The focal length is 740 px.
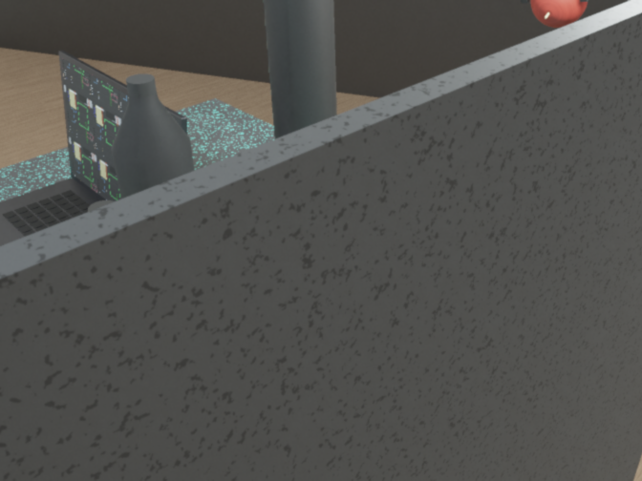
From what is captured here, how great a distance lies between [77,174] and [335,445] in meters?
0.91

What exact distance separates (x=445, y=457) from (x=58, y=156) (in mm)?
1010

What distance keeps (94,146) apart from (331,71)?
0.44 metres

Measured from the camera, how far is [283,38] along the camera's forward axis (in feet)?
2.85

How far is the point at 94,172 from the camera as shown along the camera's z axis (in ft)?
3.86

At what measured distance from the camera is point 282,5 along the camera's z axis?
0.85 meters

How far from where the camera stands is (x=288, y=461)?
0.42 meters

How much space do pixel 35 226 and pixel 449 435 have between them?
787 mm

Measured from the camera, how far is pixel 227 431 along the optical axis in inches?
14.72

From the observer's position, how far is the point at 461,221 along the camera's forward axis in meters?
0.45

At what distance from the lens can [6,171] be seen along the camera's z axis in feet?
4.28

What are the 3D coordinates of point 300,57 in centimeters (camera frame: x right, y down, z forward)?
(-2.4, -21.7, 87.6)

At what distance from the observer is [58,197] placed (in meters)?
1.20

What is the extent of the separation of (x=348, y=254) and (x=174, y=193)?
11.2cm

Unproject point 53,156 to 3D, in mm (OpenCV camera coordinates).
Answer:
(-482, -152, 1349)

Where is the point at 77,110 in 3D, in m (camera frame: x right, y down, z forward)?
(-0.376, -0.202, 1.158)

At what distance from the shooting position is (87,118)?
1.14m

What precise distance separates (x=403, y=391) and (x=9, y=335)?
281 mm
